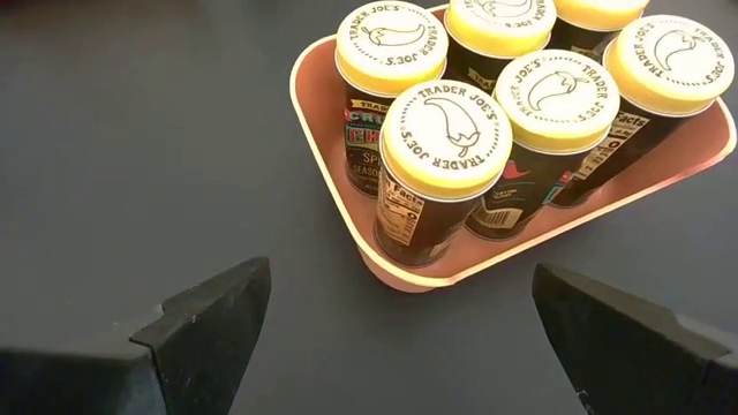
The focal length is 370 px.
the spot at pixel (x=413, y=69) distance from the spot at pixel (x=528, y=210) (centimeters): 10.2
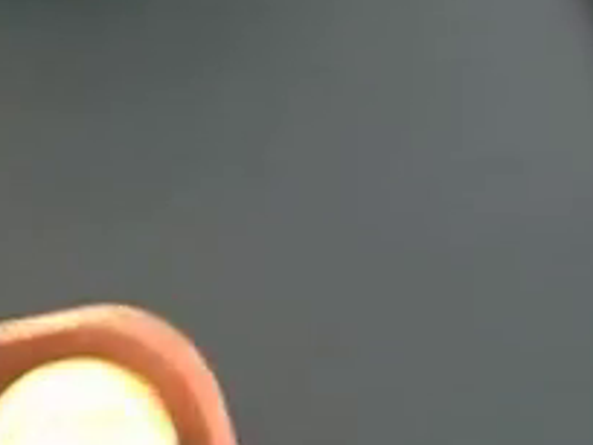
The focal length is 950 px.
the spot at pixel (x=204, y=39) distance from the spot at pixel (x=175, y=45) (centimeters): 1.3
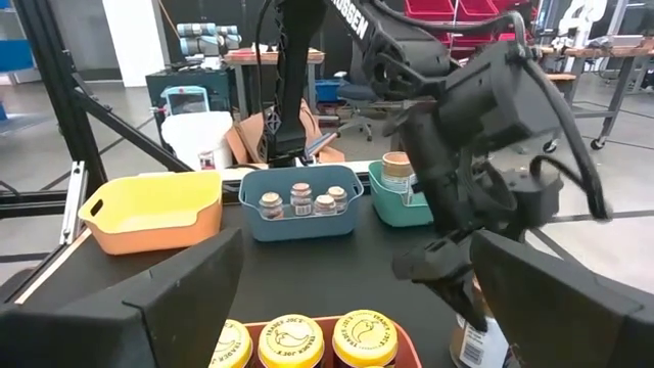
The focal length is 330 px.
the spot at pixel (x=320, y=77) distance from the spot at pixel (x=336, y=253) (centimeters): 360.3
